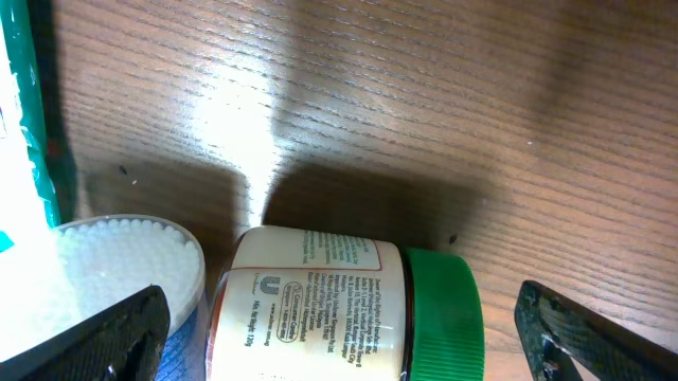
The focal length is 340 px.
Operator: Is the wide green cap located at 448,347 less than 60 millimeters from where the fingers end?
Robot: yes
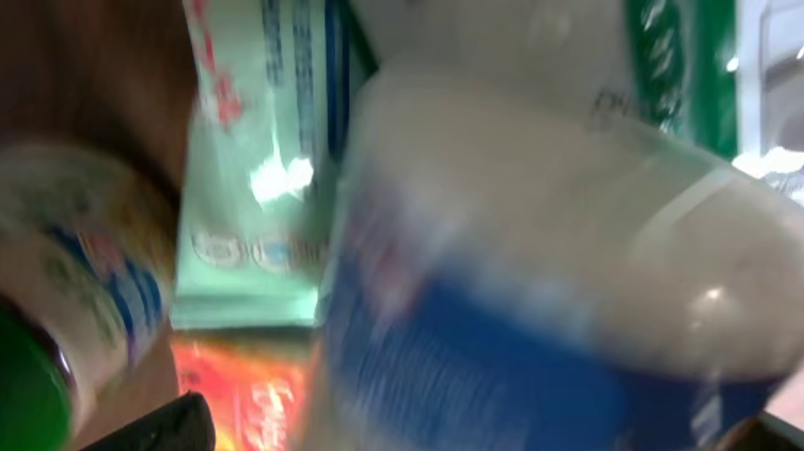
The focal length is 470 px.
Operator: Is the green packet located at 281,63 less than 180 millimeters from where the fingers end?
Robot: yes
